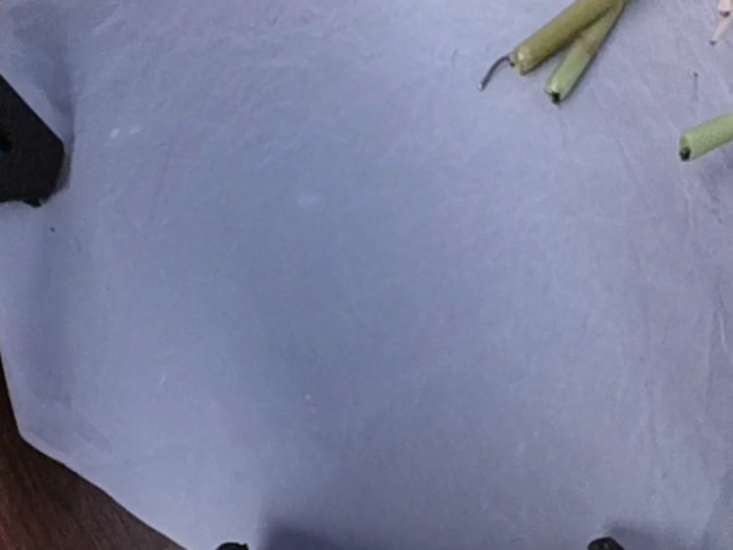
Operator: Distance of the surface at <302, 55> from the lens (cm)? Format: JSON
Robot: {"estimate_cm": 11.1}
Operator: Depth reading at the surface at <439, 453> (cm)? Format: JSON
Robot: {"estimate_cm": 9.7}
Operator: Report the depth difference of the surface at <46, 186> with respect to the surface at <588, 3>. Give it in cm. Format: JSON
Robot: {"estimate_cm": 2.1}
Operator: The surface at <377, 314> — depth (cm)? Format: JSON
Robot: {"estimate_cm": 10.2}
